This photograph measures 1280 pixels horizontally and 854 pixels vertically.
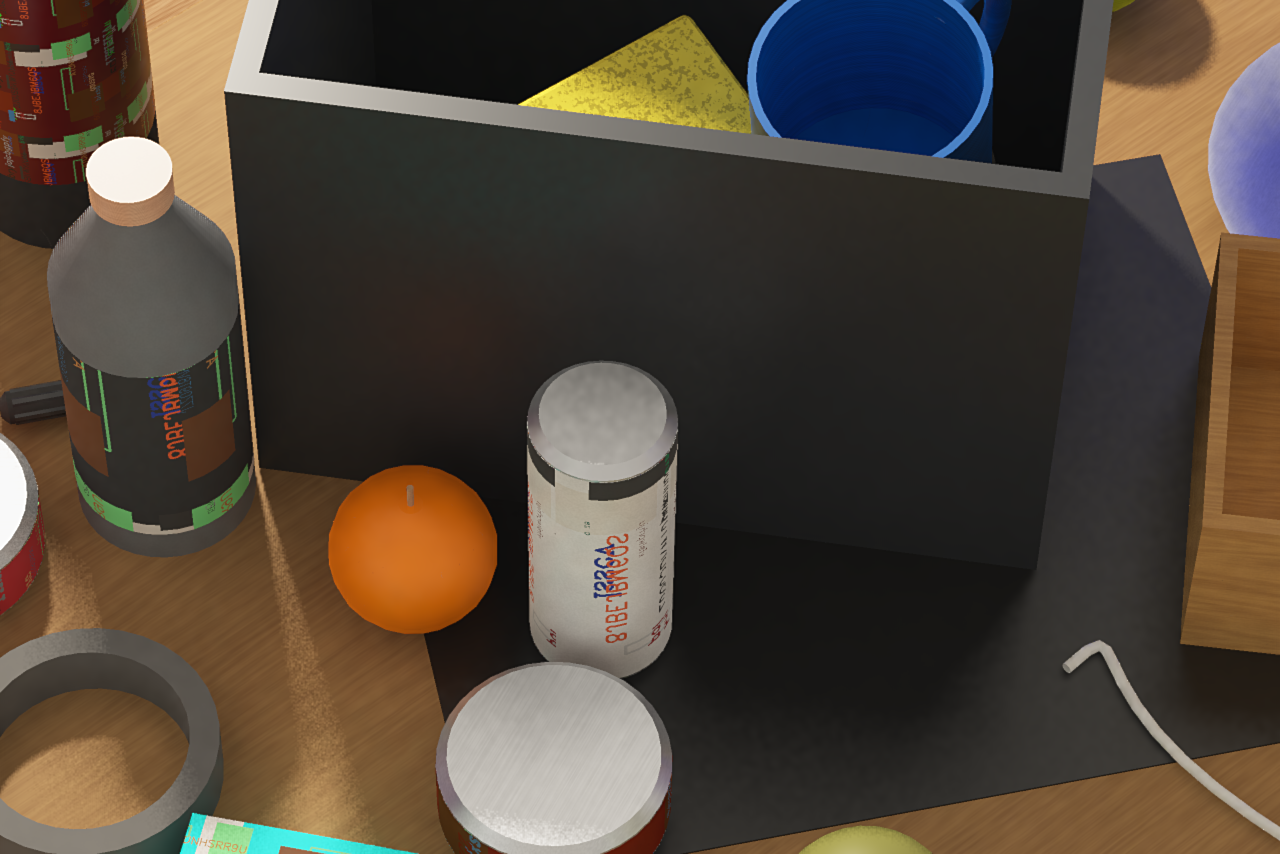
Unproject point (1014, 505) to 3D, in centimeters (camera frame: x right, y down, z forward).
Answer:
(13.9, 2.9, 169.5)

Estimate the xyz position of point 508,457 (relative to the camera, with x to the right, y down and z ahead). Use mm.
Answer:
(-50, 12, 1720)

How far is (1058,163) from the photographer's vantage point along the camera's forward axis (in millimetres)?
1828

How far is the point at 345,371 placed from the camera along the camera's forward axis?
1692 millimetres

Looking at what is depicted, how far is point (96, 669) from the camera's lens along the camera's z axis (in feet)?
5.51

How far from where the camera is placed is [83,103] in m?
1.75

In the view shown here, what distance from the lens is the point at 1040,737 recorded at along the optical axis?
66.17 inches

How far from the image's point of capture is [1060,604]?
1716mm

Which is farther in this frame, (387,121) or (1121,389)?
(1121,389)

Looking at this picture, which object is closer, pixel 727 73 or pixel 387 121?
pixel 387 121

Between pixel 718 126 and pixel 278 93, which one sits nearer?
pixel 278 93

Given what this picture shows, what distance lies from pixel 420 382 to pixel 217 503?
92 mm

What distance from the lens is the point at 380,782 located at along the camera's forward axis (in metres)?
1.67

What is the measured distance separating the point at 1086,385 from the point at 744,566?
0.16 metres

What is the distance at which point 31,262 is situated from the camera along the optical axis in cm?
181.1

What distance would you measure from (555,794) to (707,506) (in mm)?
155

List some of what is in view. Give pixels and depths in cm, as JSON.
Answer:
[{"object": "bottle", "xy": [152, 360], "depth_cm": 162.9}]

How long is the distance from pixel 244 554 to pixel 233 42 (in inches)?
10.20
